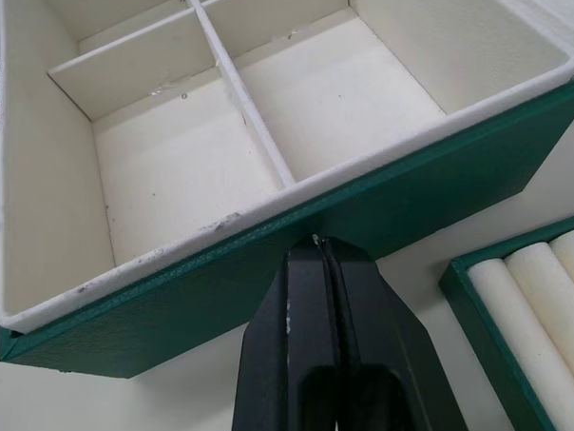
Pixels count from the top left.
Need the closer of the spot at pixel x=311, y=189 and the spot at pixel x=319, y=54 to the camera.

The spot at pixel x=311, y=189

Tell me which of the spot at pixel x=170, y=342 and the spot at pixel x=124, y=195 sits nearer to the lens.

The spot at pixel x=170, y=342

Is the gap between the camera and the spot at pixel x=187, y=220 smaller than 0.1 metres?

Nope

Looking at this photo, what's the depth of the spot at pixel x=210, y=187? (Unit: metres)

~0.166 metres

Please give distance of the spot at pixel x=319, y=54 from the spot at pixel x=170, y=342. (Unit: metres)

~0.149 metres

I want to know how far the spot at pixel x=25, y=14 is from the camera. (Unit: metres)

~0.178 metres

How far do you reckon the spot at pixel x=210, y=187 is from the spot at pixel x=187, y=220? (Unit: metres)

~0.017 metres

